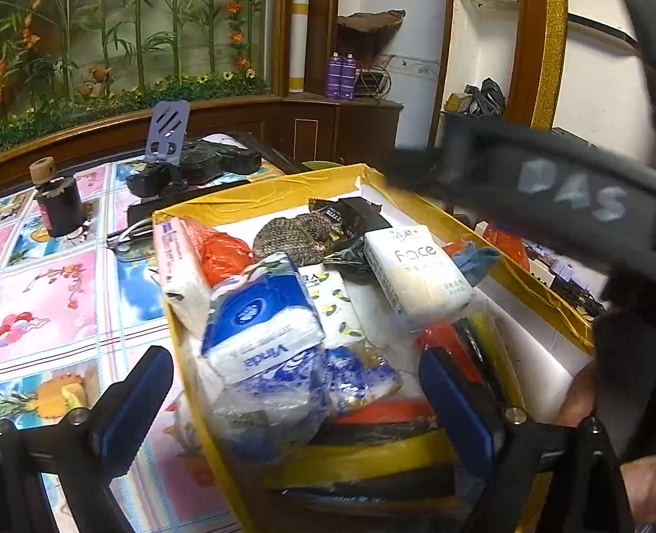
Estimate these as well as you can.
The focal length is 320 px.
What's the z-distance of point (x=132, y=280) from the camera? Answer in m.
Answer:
It's roughly 0.237 meters from the lens.
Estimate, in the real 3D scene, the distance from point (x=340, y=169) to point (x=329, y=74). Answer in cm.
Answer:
Close to 118.4 centimeters.
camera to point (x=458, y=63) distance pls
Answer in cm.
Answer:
Estimated at 94.5 centimeters.
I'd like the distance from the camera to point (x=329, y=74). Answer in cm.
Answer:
The camera is 124.2 centimeters from point (x=329, y=74).
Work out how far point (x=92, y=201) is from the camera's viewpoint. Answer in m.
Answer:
That's 0.345 meters.
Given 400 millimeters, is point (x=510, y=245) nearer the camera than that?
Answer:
Nope.
